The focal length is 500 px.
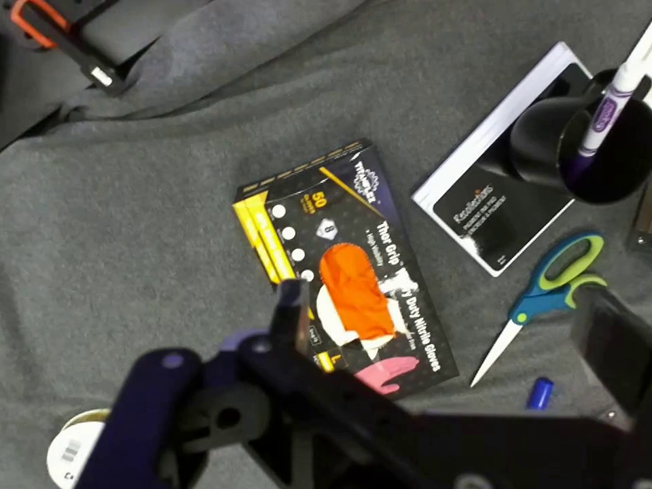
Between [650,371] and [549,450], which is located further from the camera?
[650,371]

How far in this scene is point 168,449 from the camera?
85 mm

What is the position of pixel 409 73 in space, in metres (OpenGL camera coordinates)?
(0.079, 0.163, -0.470)

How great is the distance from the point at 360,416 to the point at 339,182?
359mm

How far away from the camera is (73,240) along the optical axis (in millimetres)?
498

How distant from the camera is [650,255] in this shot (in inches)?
18.65

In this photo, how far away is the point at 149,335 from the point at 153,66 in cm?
26.5

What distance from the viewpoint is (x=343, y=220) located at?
1.449ft

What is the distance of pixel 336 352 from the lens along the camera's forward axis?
0.47 m

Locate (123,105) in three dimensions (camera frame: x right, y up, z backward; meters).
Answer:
(-0.182, 0.125, -0.461)

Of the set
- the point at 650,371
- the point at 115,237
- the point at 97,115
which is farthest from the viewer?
the point at 115,237

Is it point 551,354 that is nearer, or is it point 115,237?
point 115,237

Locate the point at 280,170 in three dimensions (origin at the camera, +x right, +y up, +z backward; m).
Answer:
(-0.044, 0.073, -0.490)

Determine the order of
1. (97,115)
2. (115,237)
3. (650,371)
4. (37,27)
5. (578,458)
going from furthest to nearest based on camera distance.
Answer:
1. (115,237)
2. (97,115)
3. (37,27)
4. (650,371)
5. (578,458)

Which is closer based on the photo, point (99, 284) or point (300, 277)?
point (300, 277)

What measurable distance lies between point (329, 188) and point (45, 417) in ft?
1.30

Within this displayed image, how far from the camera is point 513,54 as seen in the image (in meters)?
0.47

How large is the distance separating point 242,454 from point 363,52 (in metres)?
0.45

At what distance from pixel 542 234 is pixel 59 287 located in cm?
49.4

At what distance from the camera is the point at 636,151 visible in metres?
0.39

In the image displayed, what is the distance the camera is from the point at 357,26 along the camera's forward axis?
17.98 inches

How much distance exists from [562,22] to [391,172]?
21.3 cm

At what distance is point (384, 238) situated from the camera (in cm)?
44.8
